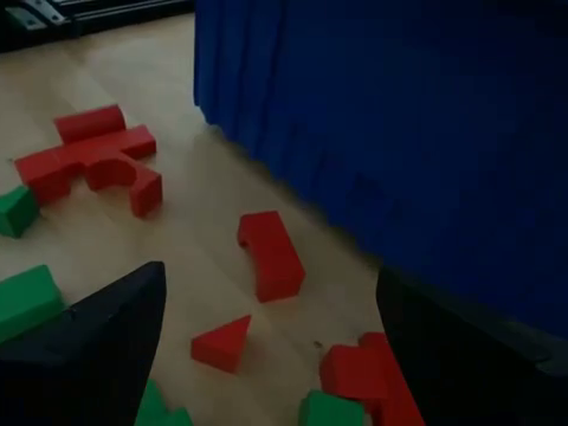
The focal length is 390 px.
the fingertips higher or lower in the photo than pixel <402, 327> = Higher.
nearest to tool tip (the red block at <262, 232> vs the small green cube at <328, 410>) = The small green cube.
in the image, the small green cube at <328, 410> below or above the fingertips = Below.
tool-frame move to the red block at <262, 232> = Right 1.0cm, down 5.8cm, forward 16.9cm.
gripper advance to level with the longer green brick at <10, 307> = 9.8cm.
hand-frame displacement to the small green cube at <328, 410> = Right 4.1cm, down 11.9cm, forward 6.3cm.
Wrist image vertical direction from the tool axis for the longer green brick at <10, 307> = Down.
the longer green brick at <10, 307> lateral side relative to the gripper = Left.
